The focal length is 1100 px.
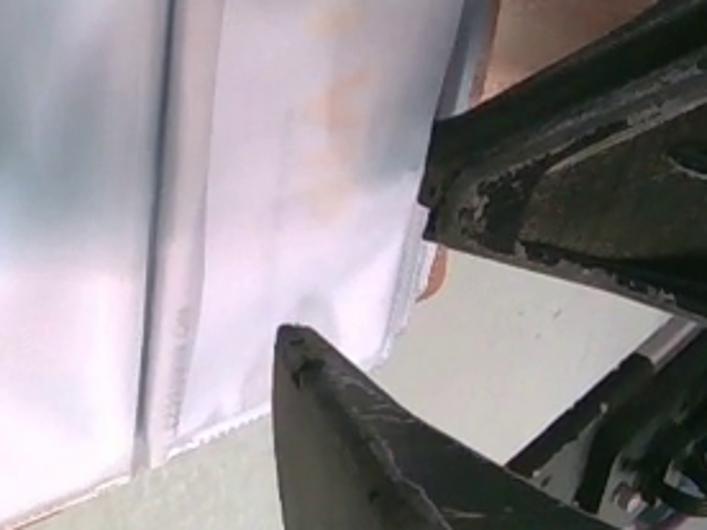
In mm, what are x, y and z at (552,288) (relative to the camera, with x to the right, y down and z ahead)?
(52, 6, 317)

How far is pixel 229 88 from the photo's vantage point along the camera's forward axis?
15.7 centimetres

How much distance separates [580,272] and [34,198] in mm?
88

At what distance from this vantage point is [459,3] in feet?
0.616

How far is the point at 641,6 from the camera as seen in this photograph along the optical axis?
0.224m

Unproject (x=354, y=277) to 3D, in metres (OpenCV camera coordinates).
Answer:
(-0.001, 0.002, 0.203)

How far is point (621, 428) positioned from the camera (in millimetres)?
412

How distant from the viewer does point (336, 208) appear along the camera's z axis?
188mm

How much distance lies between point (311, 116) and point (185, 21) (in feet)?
0.106

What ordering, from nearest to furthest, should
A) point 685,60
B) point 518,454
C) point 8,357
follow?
point 8,357
point 685,60
point 518,454

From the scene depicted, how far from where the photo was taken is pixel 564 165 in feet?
0.582

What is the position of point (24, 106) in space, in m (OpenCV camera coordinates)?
(-0.041, -0.020, 0.133)

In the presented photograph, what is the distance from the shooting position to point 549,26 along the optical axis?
0.722 ft

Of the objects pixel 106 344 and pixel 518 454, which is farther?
pixel 518 454

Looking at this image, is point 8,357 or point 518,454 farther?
point 518,454

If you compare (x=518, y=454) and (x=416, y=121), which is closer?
(x=416, y=121)

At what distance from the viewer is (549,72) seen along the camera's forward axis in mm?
188

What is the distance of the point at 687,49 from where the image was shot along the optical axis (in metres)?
0.188

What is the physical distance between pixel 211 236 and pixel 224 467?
0.237 feet

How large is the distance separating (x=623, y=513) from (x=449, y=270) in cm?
22.6

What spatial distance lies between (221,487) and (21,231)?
0.100 metres

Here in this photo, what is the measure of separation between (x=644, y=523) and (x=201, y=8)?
38.6 cm

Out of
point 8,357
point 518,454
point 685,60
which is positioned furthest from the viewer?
point 518,454
